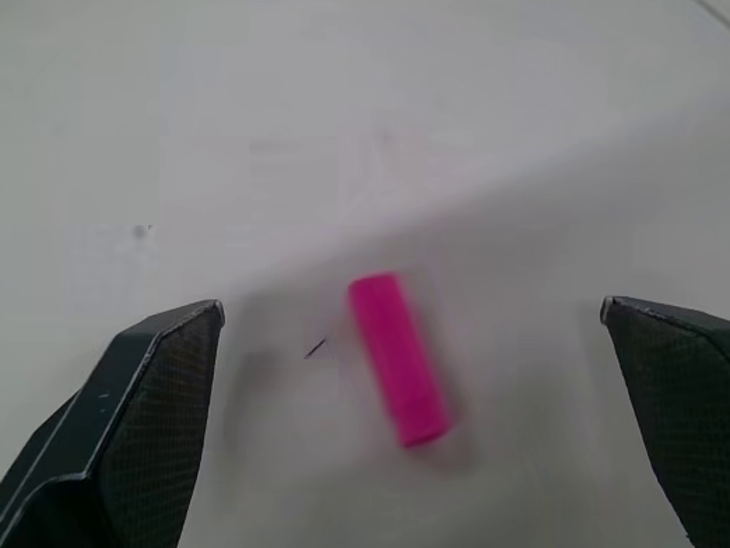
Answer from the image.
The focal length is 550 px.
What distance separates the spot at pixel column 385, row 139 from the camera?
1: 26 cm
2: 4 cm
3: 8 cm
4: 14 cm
4

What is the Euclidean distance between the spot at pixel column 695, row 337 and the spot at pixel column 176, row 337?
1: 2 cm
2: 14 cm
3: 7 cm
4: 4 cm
3

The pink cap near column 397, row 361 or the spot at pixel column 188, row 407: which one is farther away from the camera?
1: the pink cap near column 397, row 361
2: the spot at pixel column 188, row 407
1

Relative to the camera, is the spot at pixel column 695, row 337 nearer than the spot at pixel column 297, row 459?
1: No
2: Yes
2

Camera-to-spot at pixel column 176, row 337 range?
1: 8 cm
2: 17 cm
1

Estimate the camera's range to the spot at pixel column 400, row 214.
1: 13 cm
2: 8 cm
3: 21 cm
1

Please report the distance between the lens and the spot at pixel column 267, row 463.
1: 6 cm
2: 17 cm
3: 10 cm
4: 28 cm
3

